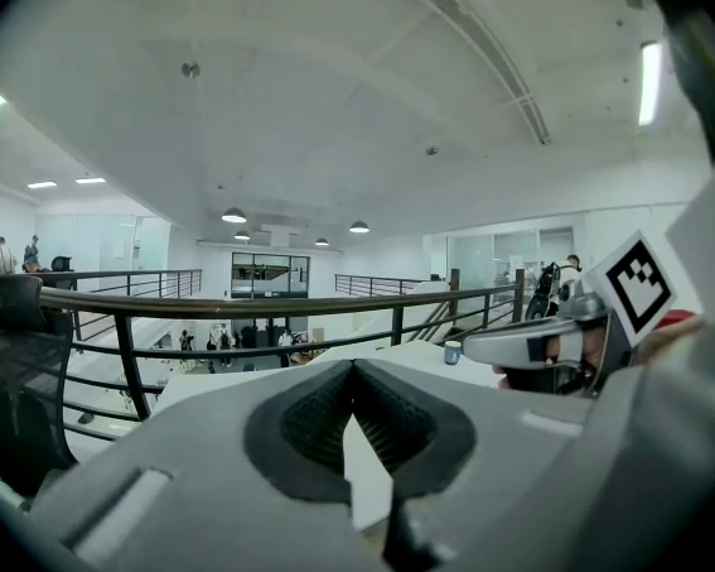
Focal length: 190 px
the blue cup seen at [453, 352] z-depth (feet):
2.6
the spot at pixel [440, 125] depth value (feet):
8.3
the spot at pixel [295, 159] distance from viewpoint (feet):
11.4
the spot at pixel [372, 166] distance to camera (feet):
12.5
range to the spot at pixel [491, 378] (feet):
2.2
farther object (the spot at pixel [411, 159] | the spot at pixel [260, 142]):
spot at pixel [411, 159]
